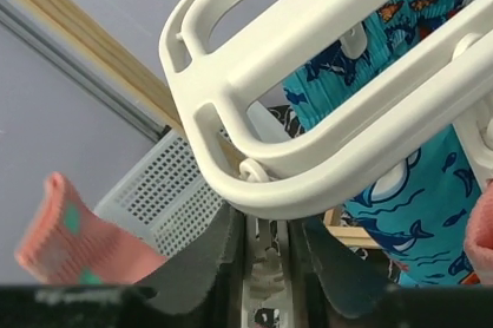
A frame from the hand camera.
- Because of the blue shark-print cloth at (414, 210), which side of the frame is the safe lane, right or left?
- left
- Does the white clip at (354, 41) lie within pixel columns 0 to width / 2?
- no
